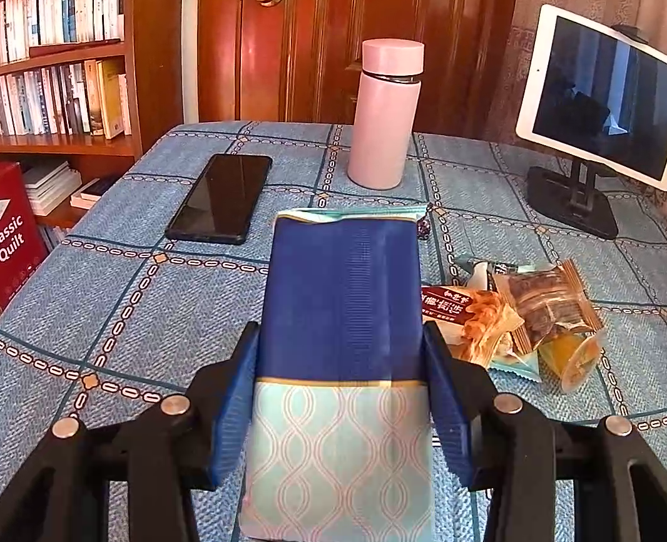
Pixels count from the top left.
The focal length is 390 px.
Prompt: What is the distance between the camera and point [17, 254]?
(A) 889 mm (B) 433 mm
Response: A

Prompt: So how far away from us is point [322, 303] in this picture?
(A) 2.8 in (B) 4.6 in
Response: B

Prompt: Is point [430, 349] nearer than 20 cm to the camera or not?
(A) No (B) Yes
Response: B

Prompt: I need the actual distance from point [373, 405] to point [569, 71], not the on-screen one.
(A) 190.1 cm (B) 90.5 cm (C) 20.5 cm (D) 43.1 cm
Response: D

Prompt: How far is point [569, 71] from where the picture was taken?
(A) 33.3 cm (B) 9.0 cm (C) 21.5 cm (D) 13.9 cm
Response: A

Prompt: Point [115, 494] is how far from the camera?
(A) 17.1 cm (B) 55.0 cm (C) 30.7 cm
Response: A

